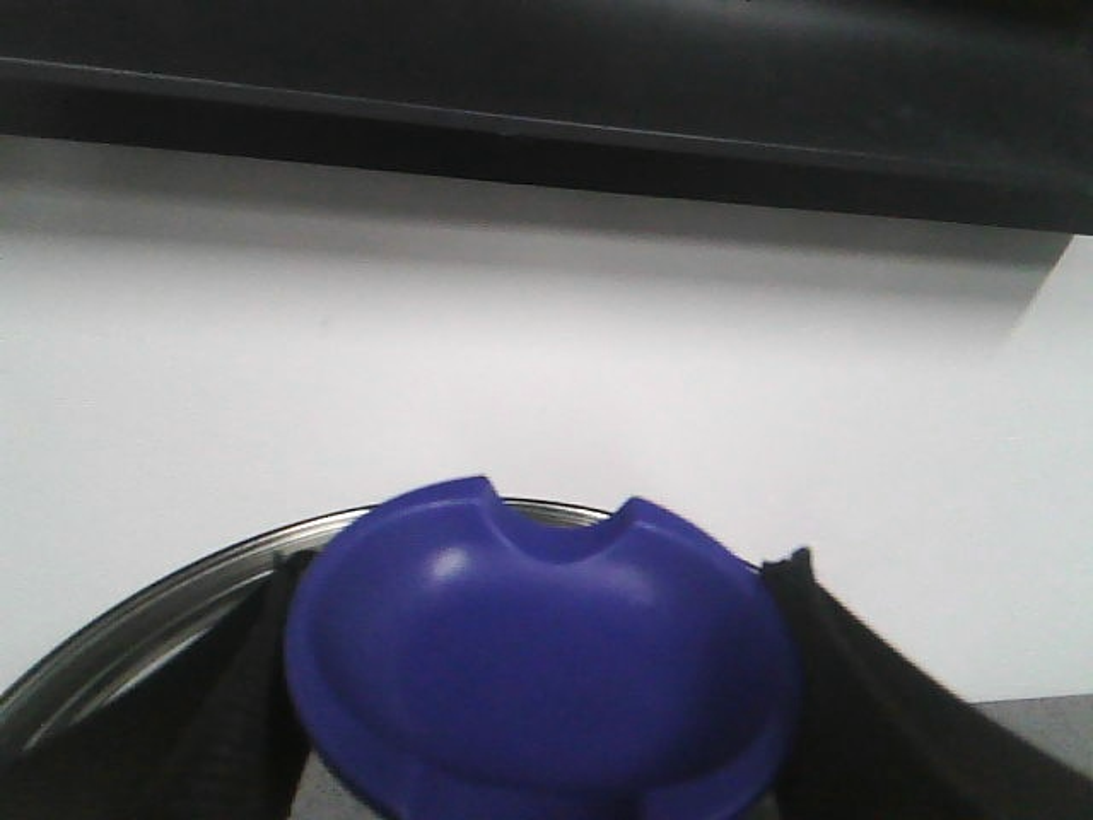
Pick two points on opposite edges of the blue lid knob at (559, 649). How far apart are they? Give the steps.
Real size: about 5.8 cm
Edge pixels: (286, 649), (793, 649)
Size in pixels = 793 - 286 = 507 px
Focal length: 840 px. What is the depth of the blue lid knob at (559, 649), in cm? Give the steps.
Depth = focal length * real size / size in pixels = 840 * 5.8 / 507 = 9.6 cm
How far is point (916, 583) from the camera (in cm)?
48.8
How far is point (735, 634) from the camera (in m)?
0.107
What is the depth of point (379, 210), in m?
0.349
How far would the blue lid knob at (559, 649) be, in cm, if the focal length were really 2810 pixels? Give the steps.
Depth = focal length * real size / size in pixels = 2810 * 5.8 / 507 = 32.1 cm
